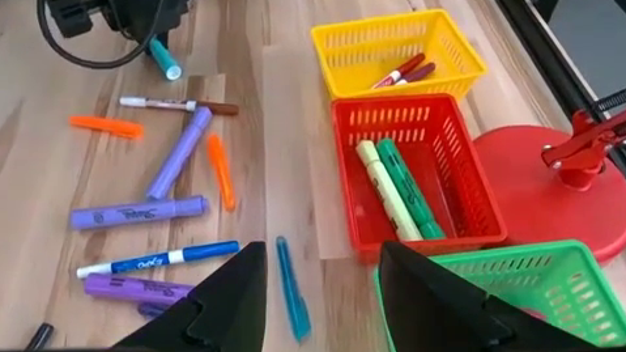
I need the green marker near [424, 210] at the teal marker near [170, 68]. Do I move it left or right in the picture?
Answer: Left
Would the gripper's fingertips pass the teal marker near [170, 68] on a forward move of 10 inches? (yes/no)
Answer: No
Direction in the image for moving the teal marker near [170, 68] to the green marker near [424, 210]? Answer up or down.
Answer: Down
